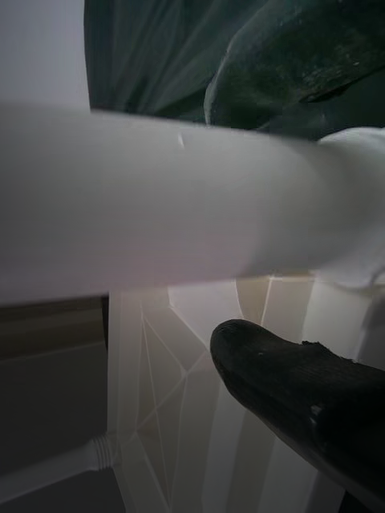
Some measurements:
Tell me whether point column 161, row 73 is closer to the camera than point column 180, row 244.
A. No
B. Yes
A
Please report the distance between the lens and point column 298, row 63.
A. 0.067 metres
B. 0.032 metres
A
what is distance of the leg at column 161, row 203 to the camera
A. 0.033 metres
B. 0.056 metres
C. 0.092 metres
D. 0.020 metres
B
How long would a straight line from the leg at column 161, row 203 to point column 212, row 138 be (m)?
0.016 metres
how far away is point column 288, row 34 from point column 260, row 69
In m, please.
0.009 metres
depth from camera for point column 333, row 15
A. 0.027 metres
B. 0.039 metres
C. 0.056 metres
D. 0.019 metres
C
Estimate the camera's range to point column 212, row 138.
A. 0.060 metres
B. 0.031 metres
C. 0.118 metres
A
